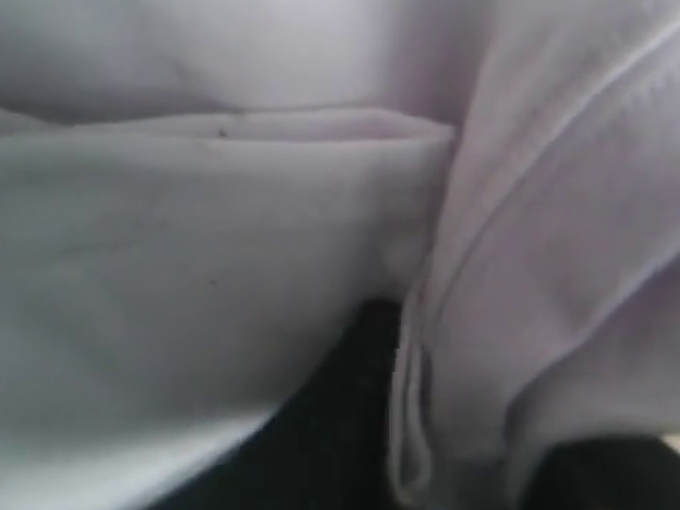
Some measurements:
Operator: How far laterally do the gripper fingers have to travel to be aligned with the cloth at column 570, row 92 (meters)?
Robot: Right by 0.018 m
